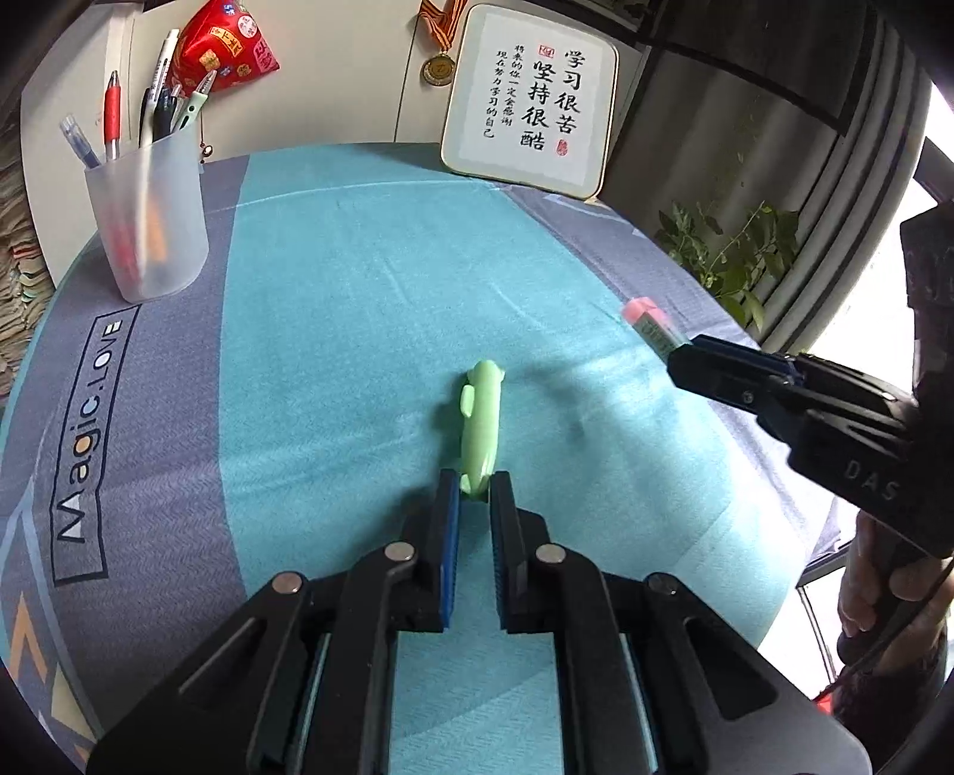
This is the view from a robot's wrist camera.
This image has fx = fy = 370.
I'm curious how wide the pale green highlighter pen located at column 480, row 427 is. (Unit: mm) Width-wise, the pale green highlighter pen located at column 480, row 427 comes in at 14mm.
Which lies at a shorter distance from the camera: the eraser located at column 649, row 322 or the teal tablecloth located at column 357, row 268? Of the teal tablecloth located at column 357, row 268 and the eraser located at column 649, row 322, the one nearer the lens is the eraser.
